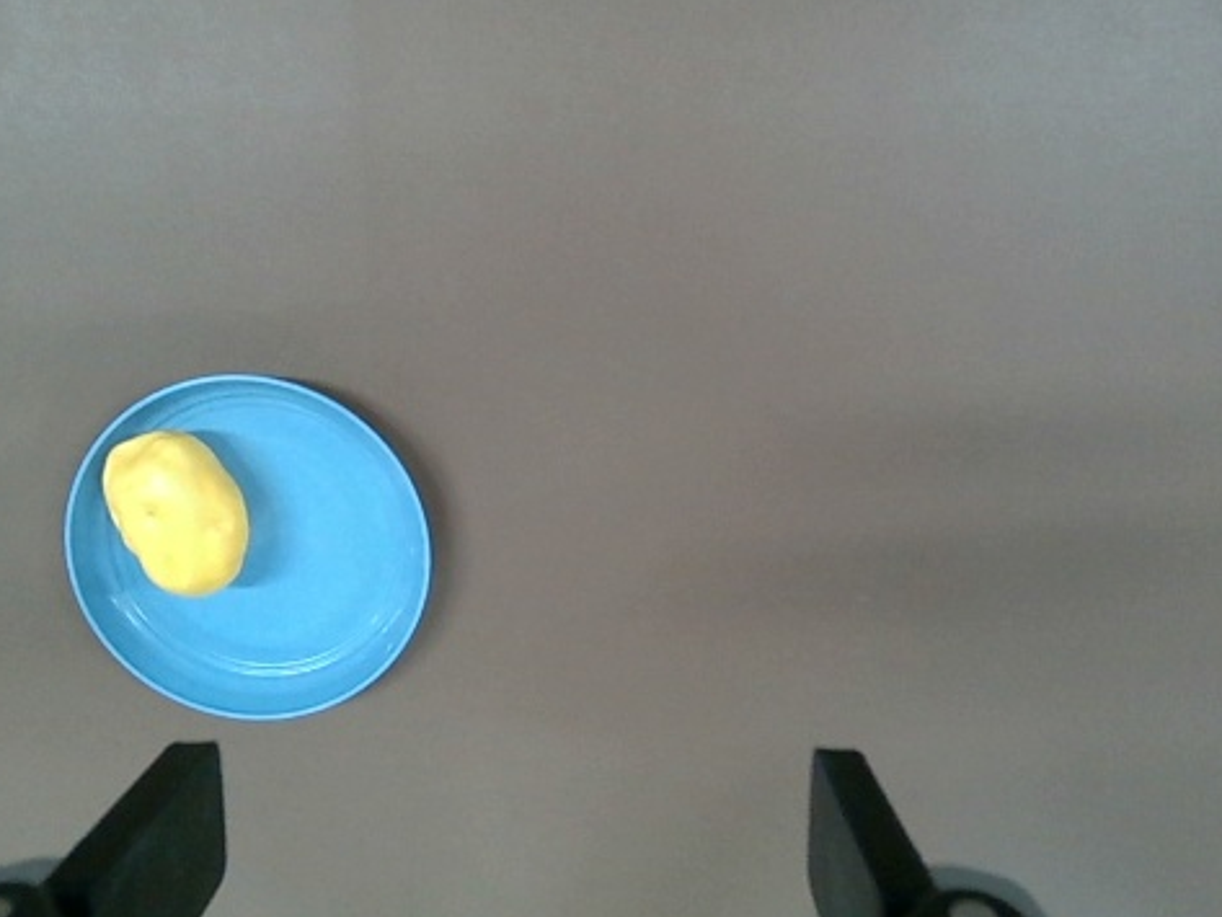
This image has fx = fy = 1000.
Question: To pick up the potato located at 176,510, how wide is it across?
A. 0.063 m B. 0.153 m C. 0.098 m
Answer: A.

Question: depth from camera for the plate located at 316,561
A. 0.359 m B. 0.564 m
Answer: B.

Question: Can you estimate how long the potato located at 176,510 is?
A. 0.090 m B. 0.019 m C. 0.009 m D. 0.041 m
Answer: A.

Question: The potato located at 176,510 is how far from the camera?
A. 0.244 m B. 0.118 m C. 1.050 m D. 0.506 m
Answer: D.

